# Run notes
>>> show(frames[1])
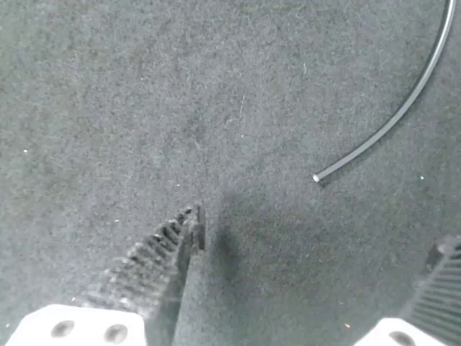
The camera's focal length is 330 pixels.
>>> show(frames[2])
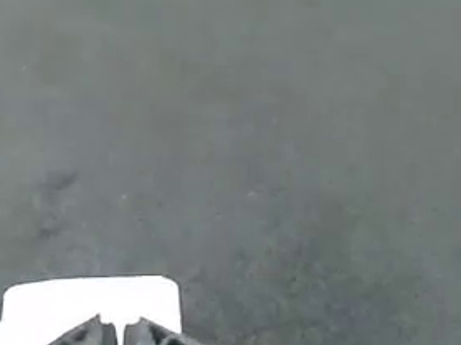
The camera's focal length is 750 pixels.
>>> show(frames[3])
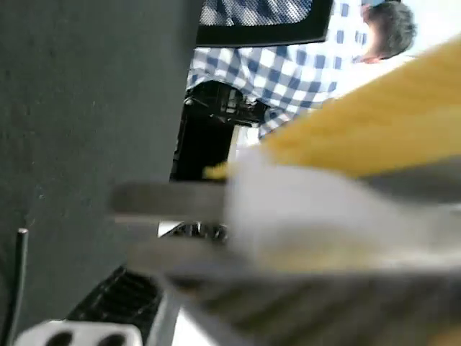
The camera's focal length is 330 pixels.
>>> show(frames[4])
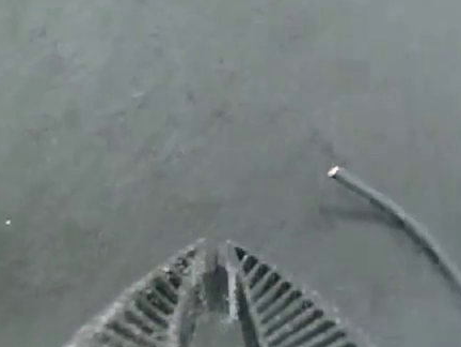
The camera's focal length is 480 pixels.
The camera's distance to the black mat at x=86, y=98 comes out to 18.6 cm.
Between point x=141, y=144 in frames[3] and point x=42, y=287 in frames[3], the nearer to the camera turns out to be point x=42, y=287 in frames[3].
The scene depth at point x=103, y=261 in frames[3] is 37.2 cm.
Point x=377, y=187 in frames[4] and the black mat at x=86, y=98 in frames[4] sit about 13.2 cm from each other.
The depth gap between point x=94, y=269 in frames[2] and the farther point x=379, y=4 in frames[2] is 15.4 cm.
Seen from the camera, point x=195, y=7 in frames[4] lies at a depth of 21.9 cm.
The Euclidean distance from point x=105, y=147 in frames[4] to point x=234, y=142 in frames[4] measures 5.2 cm.
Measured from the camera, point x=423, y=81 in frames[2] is 35.9 cm away.
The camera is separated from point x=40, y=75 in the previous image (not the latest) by 20.8 cm.
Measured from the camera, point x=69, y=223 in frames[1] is 14.2 cm away.
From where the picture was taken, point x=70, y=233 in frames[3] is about 28.7 cm away.
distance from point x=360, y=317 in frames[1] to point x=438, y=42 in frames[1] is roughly 12.5 cm
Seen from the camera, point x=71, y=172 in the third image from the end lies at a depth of 28.3 cm.
